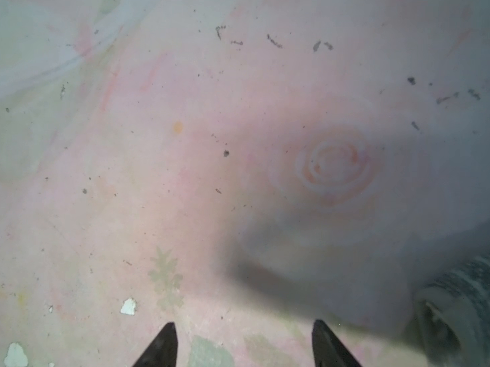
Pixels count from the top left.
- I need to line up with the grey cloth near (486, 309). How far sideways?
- Right 9.9 centimetres.
